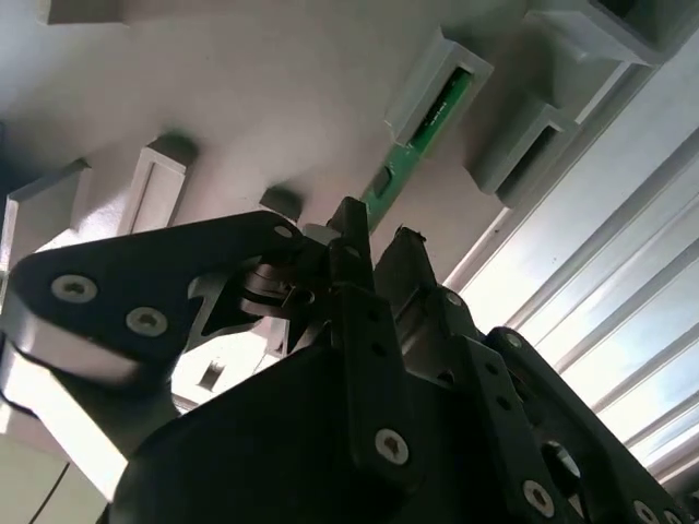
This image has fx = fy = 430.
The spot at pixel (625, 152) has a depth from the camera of 17.1 cm.
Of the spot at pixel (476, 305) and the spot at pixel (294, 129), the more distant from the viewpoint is the spot at pixel (476, 305).
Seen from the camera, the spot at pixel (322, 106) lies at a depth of 16.2 cm.
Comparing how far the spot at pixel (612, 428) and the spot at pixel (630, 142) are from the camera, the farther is the spot at pixel (612, 428).
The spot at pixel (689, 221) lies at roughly 18.4 cm from the camera.
